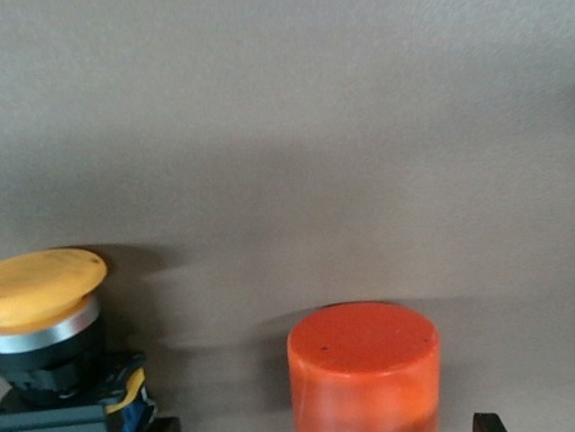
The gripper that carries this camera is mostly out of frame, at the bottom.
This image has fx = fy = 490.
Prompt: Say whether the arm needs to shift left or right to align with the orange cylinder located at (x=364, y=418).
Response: Right, judging by the image.

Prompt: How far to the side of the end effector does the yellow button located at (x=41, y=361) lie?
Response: 0.078 m left, approximately.

